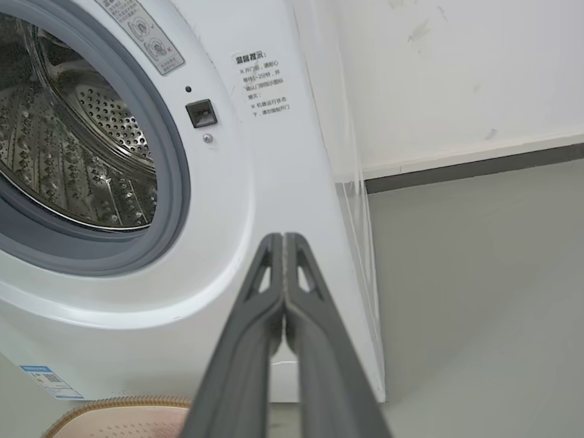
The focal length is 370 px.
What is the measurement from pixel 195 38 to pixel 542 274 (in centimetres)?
69.2

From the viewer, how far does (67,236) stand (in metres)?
0.50

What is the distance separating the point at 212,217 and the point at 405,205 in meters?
0.67

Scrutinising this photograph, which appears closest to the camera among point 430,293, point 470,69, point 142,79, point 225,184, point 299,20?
point 299,20

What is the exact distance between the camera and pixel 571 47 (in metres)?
0.76

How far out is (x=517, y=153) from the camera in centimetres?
89.2

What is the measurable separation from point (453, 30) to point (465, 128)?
0.22 meters

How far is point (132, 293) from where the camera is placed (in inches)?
18.91

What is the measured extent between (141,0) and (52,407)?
0.81 metres

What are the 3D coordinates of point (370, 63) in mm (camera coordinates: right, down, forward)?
(173, -347, 836)

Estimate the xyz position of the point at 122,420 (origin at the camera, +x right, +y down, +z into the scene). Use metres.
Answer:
(-0.242, 0.287, 0.512)

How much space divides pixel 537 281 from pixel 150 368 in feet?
2.18

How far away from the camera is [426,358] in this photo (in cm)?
60.4

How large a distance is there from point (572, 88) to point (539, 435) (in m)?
0.71

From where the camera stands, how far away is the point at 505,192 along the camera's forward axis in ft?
2.87

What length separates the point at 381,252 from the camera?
833 mm

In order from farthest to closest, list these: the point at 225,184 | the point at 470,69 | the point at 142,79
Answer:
the point at 470,69, the point at 225,184, the point at 142,79

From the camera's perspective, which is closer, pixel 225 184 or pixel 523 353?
pixel 225 184

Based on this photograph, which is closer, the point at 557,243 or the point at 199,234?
the point at 199,234

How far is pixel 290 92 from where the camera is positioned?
11.07 inches

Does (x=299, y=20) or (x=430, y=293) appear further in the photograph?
(x=430, y=293)

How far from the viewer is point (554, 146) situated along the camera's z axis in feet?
2.85

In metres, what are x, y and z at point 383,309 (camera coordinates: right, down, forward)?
(0.172, 0.170, 0.708)
